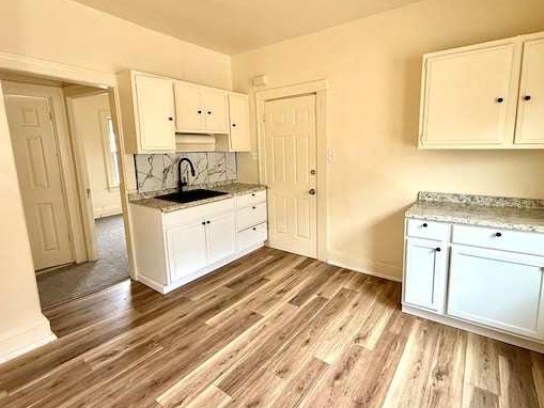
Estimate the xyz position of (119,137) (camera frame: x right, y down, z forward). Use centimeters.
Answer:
(-150, -67, 294)

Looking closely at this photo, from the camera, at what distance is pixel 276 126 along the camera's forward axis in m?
3.54

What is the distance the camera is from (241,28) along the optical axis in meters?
2.95

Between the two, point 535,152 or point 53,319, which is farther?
point 53,319

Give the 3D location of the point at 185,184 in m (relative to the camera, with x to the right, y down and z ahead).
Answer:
(-1.04, -0.25, 3.56)

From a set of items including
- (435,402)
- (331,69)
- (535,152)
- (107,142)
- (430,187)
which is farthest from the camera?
(107,142)

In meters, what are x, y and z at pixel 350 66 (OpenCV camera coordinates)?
(0.83, -1.44, 2.81)

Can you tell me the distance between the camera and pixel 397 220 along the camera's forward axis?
277cm

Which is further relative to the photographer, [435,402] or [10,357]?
[10,357]

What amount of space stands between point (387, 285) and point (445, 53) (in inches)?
85.6

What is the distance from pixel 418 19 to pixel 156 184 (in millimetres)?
3124

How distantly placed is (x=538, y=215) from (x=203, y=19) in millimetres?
3372

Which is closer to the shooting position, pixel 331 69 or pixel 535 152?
pixel 535 152

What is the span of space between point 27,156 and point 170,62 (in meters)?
1.94

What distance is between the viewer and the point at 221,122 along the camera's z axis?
346 cm

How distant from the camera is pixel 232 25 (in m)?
2.88

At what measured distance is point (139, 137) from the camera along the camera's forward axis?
2805 millimetres

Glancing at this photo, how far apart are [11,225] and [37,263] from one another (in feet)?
6.02

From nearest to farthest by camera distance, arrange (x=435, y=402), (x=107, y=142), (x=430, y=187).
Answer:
(x=435, y=402), (x=430, y=187), (x=107, y=142)

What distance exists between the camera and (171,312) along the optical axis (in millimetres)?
2641

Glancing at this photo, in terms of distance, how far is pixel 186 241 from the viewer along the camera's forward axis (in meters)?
2.97

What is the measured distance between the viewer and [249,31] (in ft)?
9.92

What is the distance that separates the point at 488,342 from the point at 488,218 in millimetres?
922
